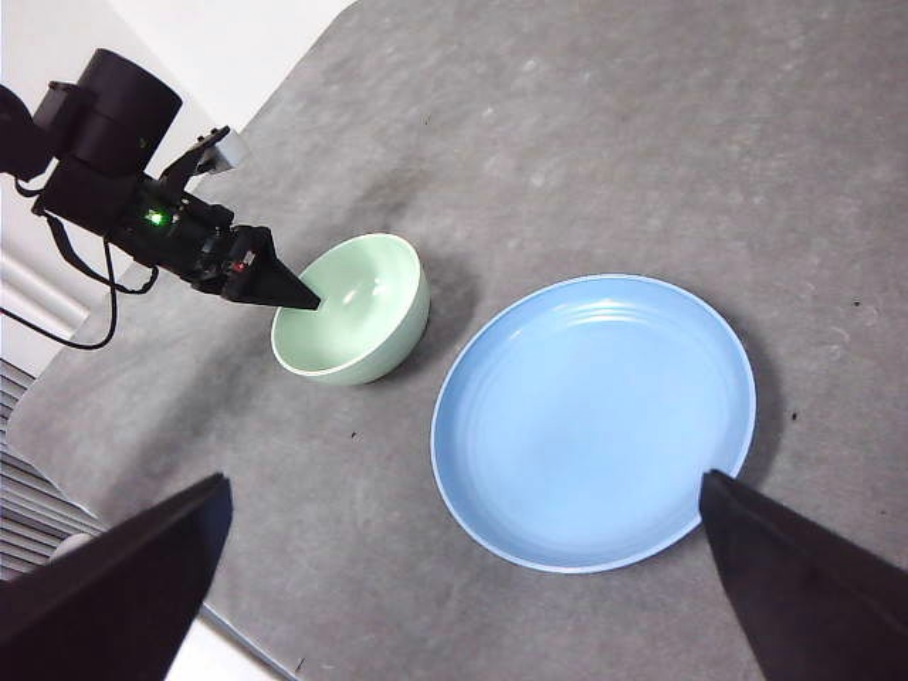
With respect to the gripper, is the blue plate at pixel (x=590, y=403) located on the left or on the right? Right.
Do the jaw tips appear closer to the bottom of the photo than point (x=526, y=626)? No.
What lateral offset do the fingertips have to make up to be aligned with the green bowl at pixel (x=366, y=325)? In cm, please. Left by 8 cm.
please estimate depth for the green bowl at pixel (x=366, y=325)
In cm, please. 54 cm.
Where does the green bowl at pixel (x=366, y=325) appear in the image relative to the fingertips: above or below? Above.
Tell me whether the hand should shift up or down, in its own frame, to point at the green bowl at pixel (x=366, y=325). Down.
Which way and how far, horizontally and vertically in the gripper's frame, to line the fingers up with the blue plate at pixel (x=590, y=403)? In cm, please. Right by 8 cm, down by 11 cm.
